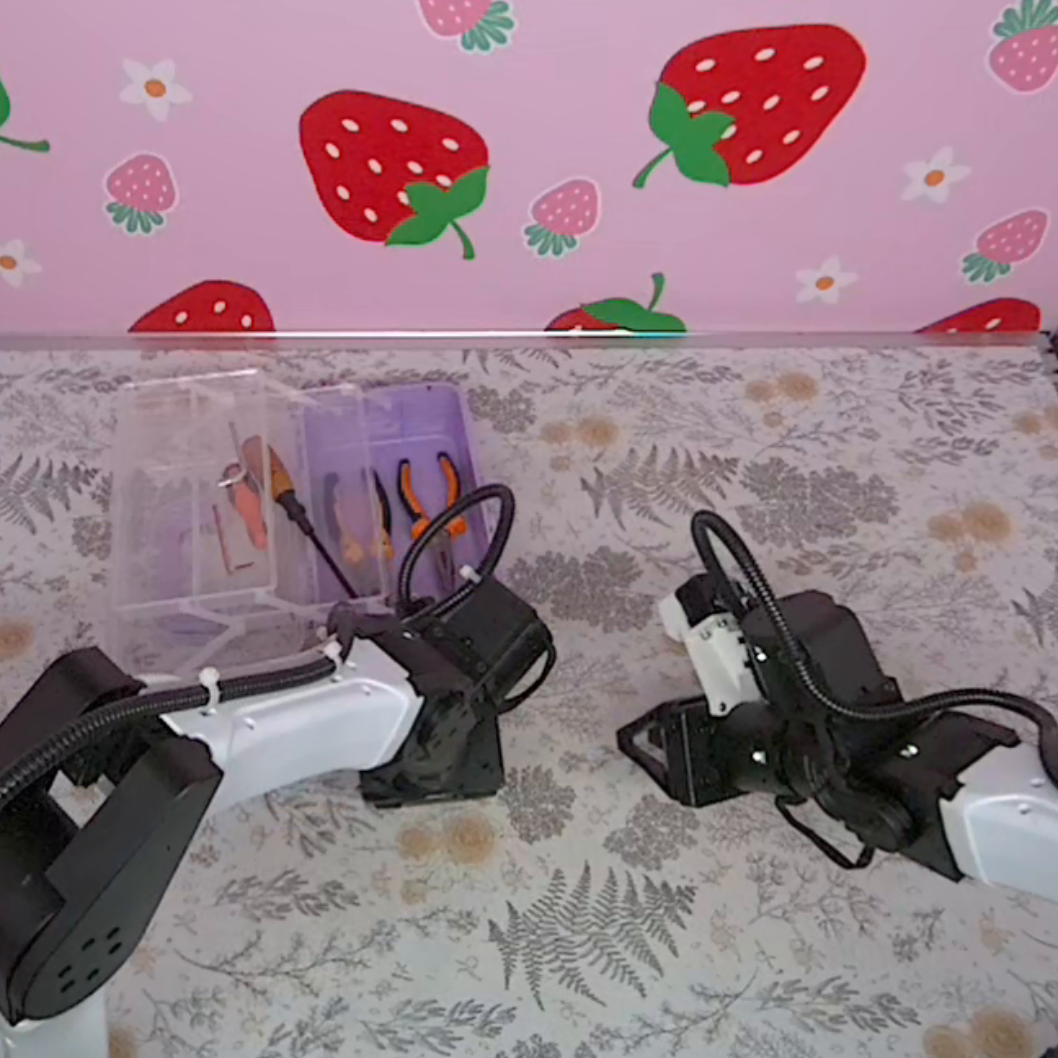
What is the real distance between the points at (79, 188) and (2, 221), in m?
0.088
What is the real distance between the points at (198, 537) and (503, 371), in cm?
40.1
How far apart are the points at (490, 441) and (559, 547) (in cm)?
13.7
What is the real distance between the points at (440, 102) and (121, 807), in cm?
74.9
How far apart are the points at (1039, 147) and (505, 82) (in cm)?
50.4
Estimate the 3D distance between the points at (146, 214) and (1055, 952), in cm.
98.9
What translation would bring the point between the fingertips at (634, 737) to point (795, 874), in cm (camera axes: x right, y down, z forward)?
12.3, 10.6, 1.4
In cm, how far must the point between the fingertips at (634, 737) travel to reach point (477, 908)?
17.1
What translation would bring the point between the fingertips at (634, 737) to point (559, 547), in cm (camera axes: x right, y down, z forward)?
-3.5, -12.3, 21.1
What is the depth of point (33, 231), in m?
1.169
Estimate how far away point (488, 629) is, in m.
0.756
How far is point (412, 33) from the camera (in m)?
1.010
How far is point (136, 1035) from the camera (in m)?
0.822
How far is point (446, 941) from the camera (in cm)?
86.1
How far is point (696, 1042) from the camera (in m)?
0.821
